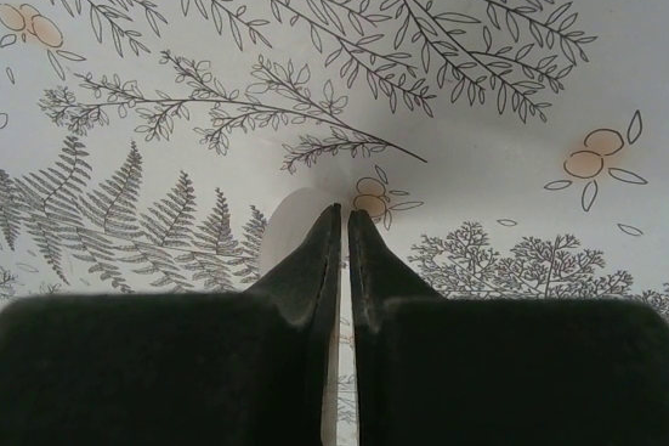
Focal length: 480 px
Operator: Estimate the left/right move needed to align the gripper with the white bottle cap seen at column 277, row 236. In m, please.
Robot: Left: 0.024 m.
